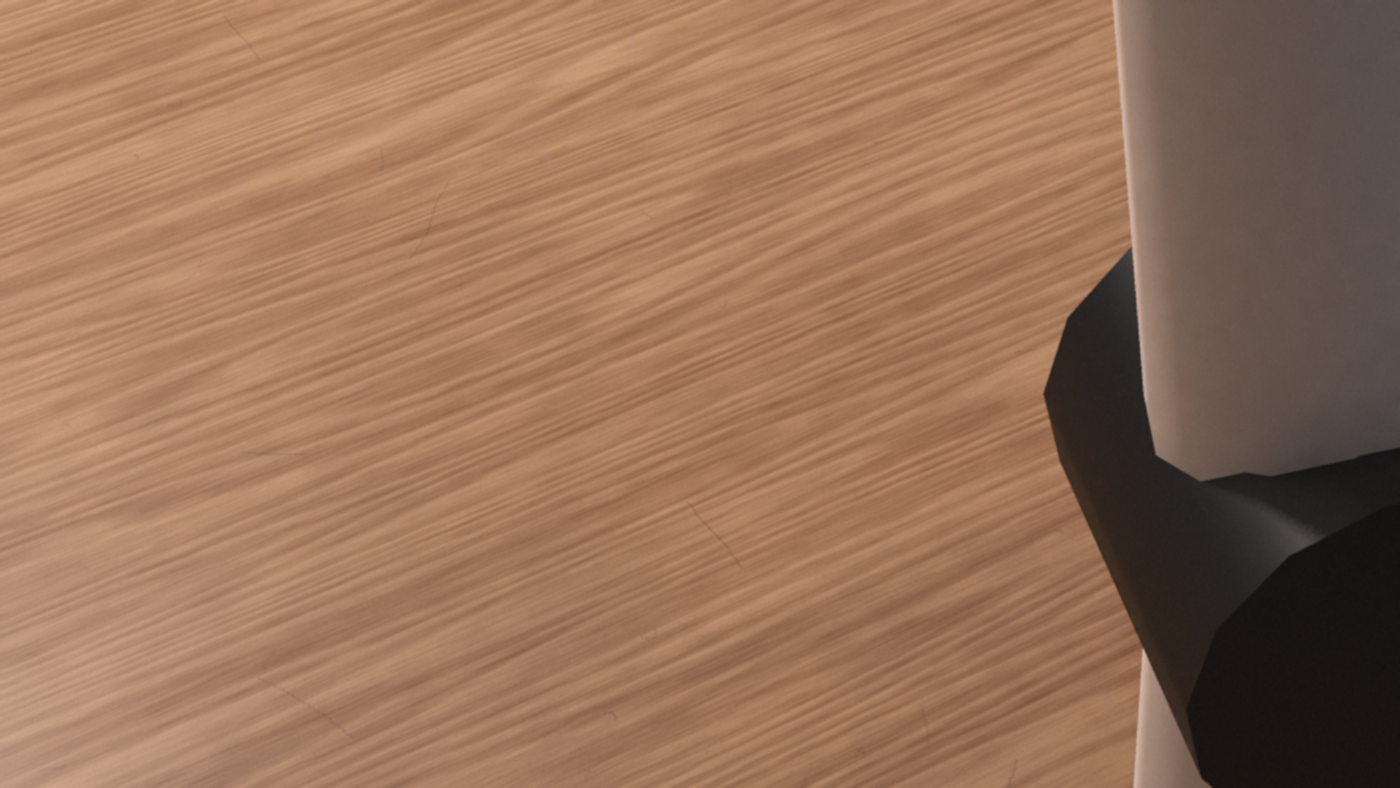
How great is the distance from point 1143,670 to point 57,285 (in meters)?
0.422

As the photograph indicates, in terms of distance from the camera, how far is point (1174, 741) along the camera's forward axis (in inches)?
20.65

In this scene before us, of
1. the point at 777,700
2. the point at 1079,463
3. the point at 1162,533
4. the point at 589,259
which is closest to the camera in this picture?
the point at 1162,533

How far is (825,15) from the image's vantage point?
96.0cm

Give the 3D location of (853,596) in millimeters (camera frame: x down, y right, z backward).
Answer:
(48, 37, -760)

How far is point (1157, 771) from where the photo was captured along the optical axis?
534 mm

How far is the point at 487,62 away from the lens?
3.109ft

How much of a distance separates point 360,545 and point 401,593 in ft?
0.069

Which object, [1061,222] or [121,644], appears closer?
[121,644]

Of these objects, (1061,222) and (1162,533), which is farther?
(1061,222)

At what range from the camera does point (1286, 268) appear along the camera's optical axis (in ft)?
1.462

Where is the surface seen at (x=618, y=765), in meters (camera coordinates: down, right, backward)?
(0.084, -0.018, -0.720)

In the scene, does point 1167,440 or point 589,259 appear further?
point 589,259

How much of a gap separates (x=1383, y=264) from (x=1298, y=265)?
1.2cm

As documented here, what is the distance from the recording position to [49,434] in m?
0.820

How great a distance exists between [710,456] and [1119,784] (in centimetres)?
14.8

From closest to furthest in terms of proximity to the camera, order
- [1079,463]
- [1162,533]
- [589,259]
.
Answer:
[1162,533] → [1079,463] → [589,259]

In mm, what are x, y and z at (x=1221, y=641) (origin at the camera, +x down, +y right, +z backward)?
(36, 76, -468)

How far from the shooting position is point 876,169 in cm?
89.7

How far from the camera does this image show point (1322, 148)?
431 mm

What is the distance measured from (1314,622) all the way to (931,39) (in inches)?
19.63

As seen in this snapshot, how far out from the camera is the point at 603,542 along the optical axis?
77.9 centimetres
